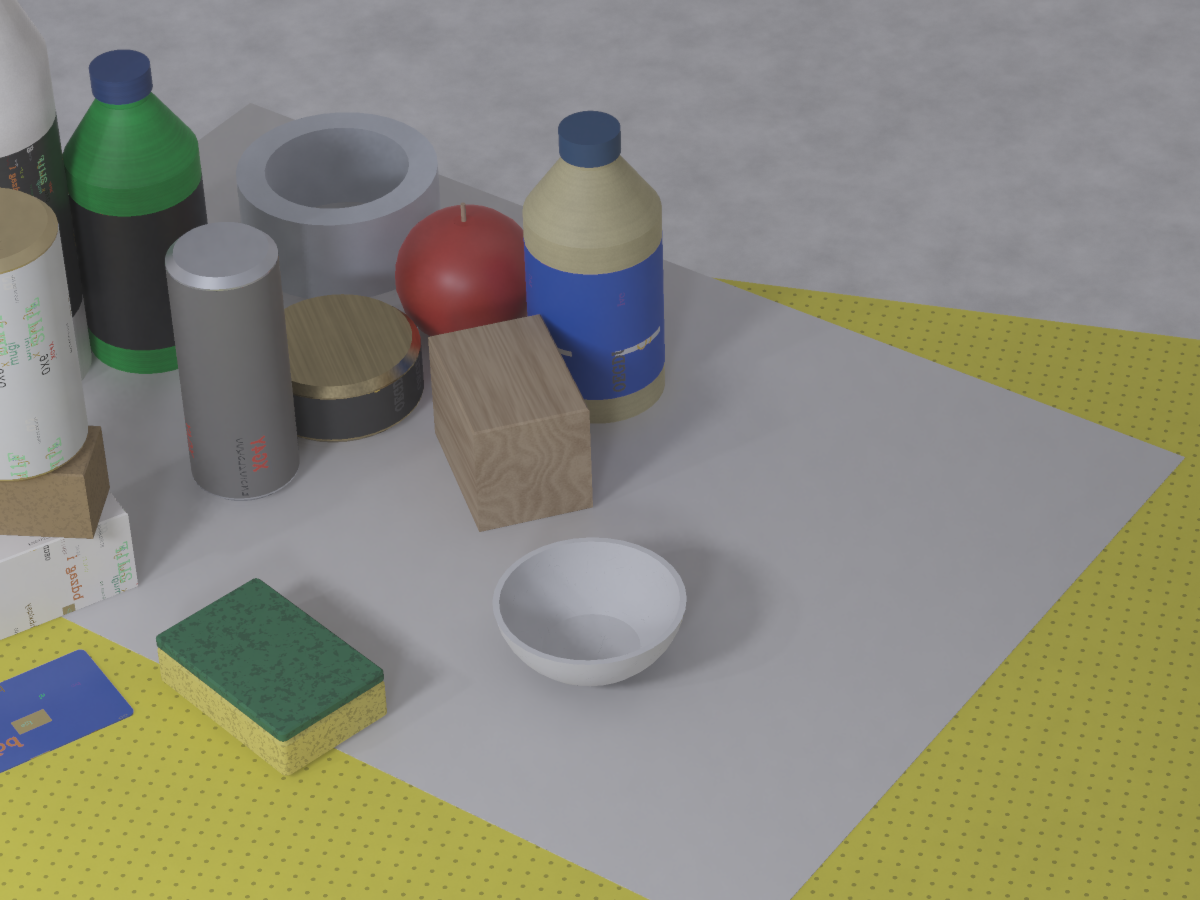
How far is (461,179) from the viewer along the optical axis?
358.0 cm

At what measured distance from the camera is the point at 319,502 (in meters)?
1.725

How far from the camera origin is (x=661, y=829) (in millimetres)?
1542

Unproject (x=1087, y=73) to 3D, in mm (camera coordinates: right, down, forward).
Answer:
(508, -393, 3702)

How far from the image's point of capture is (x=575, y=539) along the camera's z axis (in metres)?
1.647

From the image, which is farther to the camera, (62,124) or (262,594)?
(62,124)

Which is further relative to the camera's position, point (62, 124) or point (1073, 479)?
point (62, 124)

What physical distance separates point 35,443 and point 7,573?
73 millimetres

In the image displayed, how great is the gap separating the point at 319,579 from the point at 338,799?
0.492 feet

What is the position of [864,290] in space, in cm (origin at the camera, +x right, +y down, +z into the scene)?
(25.4, -15.3, 341.2)

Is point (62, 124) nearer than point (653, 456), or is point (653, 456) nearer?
point (653, 456)

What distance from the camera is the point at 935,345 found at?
71.31 inches

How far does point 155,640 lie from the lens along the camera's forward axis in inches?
64.91

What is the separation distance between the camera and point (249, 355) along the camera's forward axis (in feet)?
5.480

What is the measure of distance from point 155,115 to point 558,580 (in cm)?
31.5

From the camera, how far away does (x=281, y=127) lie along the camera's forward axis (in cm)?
189.8

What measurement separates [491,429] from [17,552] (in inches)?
8.94
